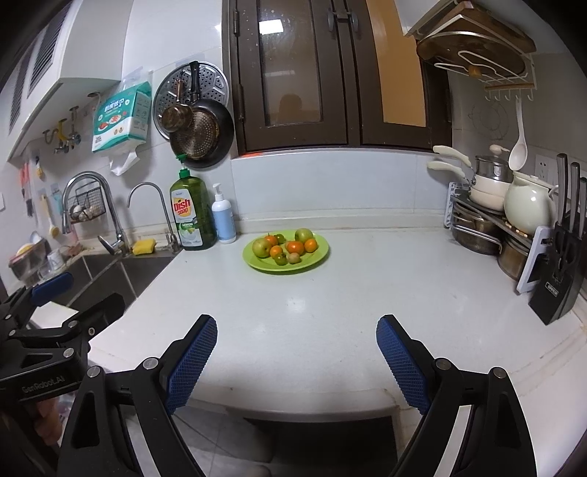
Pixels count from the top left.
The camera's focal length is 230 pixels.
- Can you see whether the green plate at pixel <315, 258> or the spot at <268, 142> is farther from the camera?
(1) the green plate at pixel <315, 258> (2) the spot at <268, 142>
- (2) the spot at <268, 142>
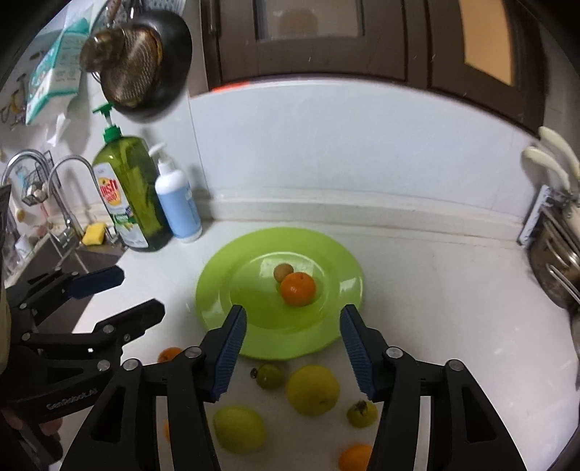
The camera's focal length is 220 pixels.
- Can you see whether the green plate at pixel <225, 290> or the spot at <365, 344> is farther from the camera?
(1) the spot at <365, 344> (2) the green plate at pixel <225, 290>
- (2) the green plate at pixel <225, 290>
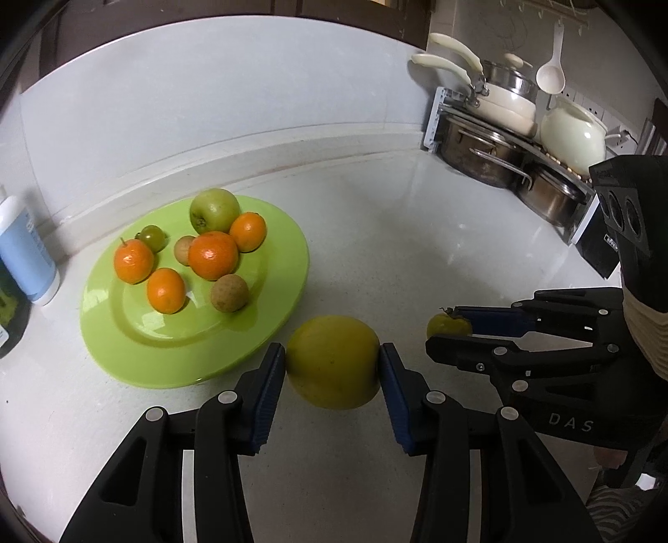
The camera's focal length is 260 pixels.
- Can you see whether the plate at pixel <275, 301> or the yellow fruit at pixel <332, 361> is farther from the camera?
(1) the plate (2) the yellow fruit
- (1) the plate
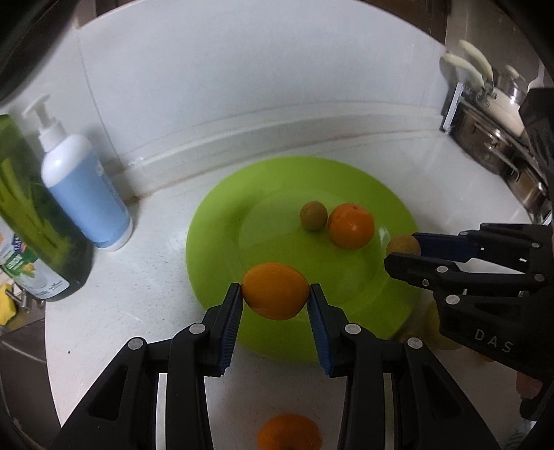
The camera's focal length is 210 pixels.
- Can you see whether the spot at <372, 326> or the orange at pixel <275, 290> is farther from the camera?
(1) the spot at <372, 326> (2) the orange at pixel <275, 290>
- (1) the spot at <372, 326>
